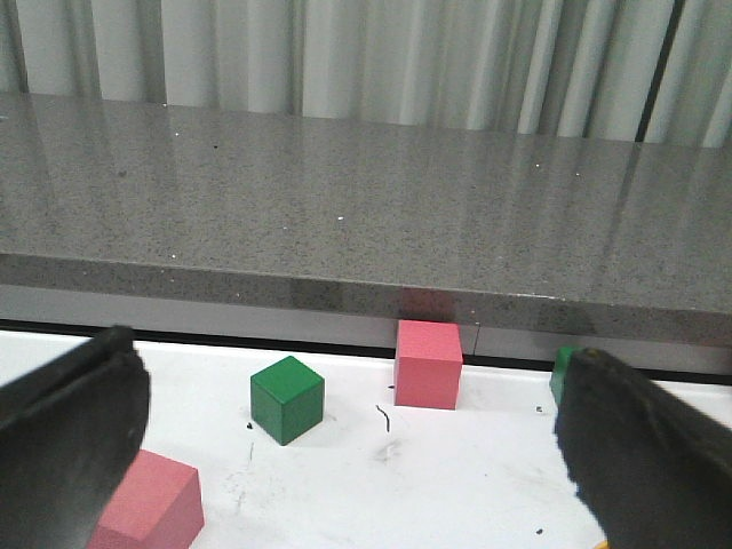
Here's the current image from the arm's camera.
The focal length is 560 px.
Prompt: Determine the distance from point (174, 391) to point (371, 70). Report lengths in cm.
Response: 77.6cm.

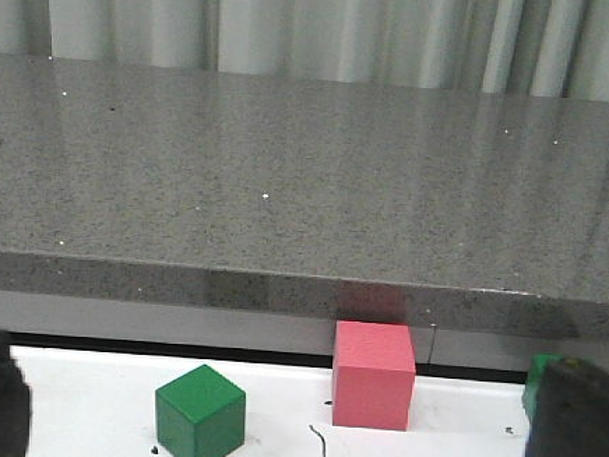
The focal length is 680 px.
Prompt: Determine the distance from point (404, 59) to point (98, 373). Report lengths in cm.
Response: 75.7cm.

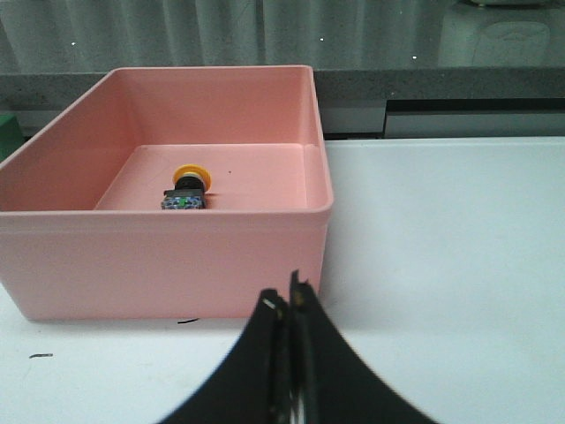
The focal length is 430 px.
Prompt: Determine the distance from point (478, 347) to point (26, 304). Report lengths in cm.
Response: 31.6cm.

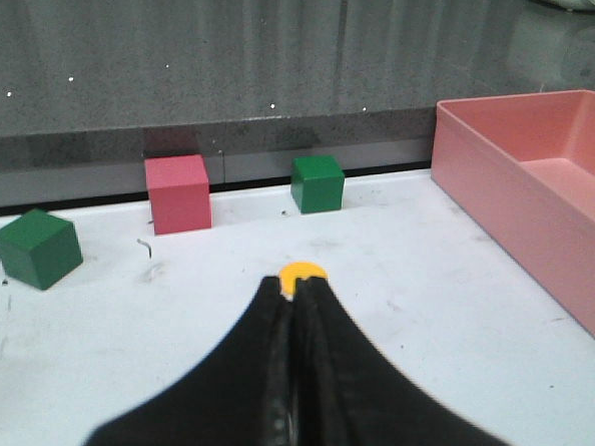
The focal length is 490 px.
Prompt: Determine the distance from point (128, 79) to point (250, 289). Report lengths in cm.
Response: 33.3cm.

